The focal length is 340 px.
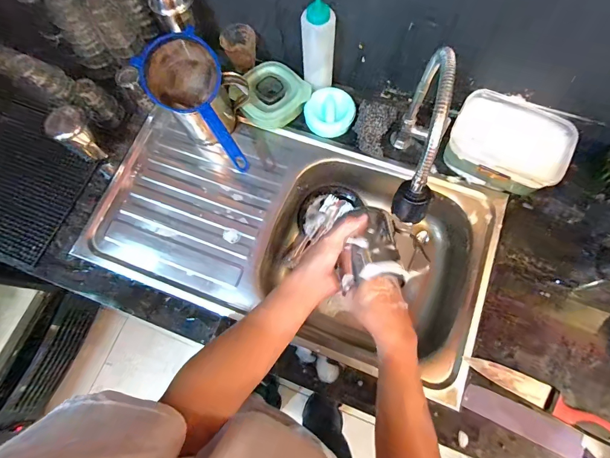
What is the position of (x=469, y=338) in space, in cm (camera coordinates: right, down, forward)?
(28.2, 18.8, 59.1)

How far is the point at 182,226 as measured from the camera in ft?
2.220

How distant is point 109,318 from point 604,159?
5.472 ft

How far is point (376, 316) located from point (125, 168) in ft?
1.899

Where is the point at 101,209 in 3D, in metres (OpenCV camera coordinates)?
(-0.400, -0.037, 0.680)

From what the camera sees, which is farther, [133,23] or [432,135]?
[133,23]

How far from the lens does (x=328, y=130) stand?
0.697 metres

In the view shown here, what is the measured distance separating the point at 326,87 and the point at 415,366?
555 mm

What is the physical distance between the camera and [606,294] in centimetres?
62.1

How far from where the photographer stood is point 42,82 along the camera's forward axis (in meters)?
0.638

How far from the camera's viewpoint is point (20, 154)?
0.843 metres

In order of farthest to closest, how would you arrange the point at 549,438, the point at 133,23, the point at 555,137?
1. the point at 133,23
2. the point at 555,137
3. the point at 549,438

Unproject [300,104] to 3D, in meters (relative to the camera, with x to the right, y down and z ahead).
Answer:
(-0.009, -0.258, 0.717)

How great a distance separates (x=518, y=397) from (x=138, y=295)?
66.8cm

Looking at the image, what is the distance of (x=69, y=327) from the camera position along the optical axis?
1273 millimetres

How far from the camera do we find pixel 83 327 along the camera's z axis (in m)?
1.325

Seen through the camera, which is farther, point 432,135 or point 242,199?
point 242,199

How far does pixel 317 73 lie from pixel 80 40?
48.4cm

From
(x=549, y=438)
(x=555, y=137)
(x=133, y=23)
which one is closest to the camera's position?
(x=549, y=438)

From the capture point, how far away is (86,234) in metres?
0.665

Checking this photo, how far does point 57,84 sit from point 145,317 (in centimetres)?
47.3

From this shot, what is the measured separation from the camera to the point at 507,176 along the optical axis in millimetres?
622

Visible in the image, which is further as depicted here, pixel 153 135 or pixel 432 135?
pixel 153 135
